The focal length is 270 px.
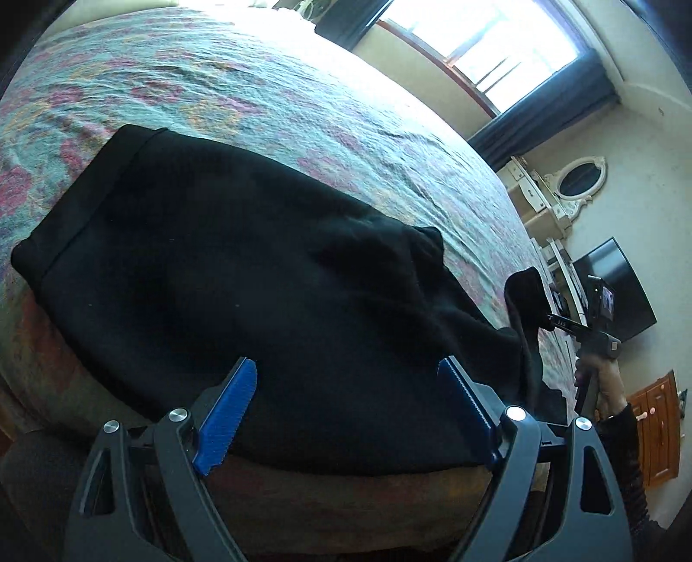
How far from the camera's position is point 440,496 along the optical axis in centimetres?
17.7

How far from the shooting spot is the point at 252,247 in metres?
0.170

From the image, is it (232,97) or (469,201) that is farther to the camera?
(469,201)

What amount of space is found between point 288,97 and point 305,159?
180mm

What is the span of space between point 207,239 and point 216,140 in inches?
5.67

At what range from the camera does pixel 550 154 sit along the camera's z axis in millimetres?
2231

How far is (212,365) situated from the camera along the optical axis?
0.408ft

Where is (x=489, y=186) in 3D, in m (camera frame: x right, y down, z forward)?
(0.647, -0.465, 1.002)

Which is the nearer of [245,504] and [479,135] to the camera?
[245,504]

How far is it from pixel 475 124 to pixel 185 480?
139.03 inches

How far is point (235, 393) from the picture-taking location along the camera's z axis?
0.299ft

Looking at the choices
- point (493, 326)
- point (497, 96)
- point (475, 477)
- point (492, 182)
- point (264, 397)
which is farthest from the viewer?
point (497, 96)

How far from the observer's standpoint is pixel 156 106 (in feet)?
0.612

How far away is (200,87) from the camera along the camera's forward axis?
240 millimetres

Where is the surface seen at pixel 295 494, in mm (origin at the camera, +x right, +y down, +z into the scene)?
(-30, 122, 122)

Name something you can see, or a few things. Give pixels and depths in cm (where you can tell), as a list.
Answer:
- bright window (506, 39)
- floral bedspread (302, 113): 34.4 cm
- lifted leg (525, 294): 43.3 cm

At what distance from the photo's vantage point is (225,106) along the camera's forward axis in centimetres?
25.0

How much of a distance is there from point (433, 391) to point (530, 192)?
9.161 feet
